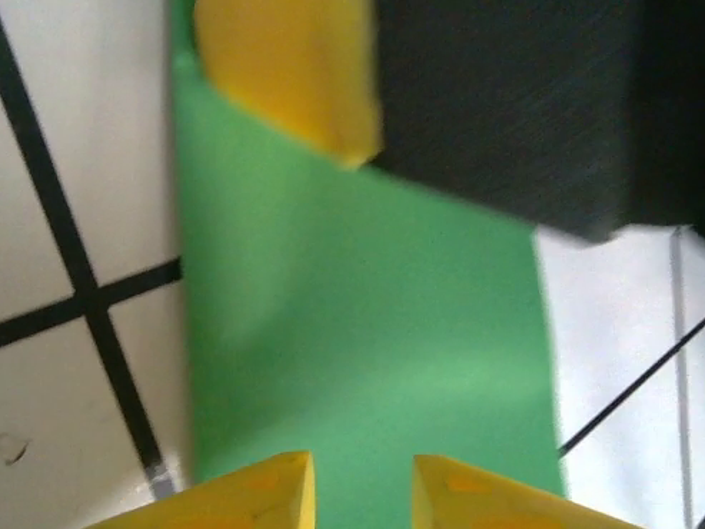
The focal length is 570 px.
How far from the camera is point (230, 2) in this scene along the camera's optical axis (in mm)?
84

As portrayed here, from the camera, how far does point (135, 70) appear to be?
93 mm

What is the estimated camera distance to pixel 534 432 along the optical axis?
0.17m

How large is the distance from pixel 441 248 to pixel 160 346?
0.07 meters

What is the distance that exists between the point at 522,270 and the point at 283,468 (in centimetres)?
10.0

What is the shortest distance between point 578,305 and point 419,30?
0.442ft

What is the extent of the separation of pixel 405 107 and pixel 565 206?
2.5cm

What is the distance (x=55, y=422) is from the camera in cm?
9.0

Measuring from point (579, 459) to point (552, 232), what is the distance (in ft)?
0.46

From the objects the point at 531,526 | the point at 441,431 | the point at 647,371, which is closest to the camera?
the point at 531,526

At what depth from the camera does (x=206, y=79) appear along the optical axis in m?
0.10

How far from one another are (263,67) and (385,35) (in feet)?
0.07

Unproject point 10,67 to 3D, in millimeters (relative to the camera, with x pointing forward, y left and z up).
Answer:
(82, 50, 29)

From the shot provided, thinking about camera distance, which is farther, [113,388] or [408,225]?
[408,225]

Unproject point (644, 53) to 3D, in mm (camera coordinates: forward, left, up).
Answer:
(64, -33, 24)

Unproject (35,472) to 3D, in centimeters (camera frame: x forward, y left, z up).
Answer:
(8.9, 5.1, -3.3)

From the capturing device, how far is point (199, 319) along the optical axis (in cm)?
10.3

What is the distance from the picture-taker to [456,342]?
0.479 feet

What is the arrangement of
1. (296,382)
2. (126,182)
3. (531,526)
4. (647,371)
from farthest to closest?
(647,371), (296,382), (126,182), (531,526)

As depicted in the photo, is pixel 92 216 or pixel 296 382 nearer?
pixel 92 216

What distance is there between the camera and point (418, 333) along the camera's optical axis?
5.39 inches

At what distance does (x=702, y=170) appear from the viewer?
0.08 m
